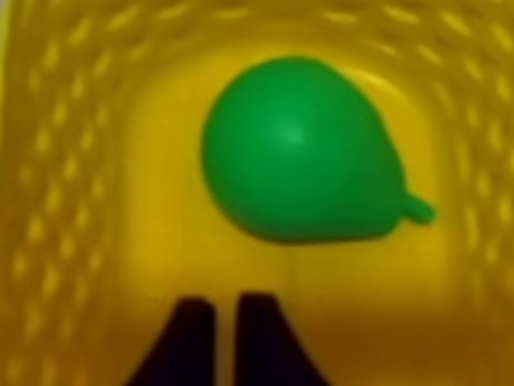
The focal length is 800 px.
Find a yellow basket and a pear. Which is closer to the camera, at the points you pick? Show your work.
Yellow basket: at (7, 166), depth ≈ 20.6 cm
Pear: at (298, 150), depth ≈ 24.9 cm
Depths: 20.6 < 24.9
Answer: yellow basket
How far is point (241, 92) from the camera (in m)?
0.260
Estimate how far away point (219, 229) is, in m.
0.299
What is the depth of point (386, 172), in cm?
26.6
